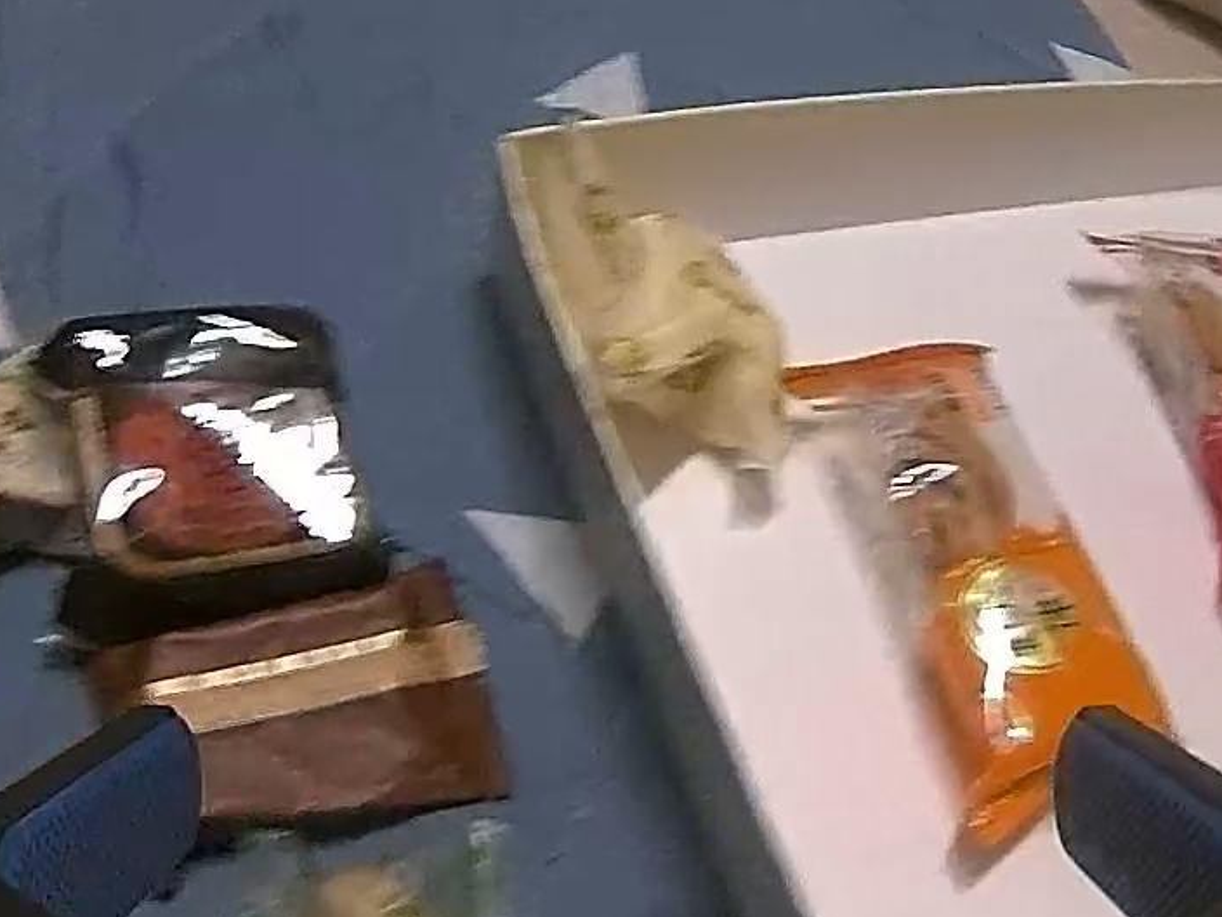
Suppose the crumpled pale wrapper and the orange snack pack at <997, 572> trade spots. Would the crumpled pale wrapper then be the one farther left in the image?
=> no
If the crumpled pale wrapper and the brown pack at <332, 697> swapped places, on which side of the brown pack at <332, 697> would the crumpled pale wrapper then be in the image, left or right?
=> left
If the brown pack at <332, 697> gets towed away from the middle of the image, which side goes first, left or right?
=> left
